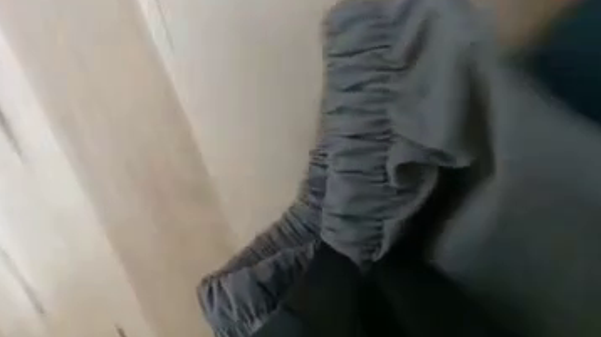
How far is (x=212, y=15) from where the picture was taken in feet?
0.46

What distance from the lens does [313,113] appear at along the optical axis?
14.2 centimetres

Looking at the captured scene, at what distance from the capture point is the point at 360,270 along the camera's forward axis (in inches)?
3.43

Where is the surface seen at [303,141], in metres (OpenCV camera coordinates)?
(0.001, -0.007, 0.147)

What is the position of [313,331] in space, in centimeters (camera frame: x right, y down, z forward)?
(0.2, 1.9, 6.5)

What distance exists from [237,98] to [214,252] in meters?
0.05

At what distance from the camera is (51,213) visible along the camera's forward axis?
0.18 metres

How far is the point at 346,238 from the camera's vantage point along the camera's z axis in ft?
0.32

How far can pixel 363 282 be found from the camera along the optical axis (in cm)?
8.5

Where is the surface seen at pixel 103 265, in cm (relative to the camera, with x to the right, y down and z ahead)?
(-6.6, 3.3, 18.3)

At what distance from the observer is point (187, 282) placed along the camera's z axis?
0.580ft

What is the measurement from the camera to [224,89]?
148 mm

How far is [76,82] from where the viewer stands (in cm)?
15.9
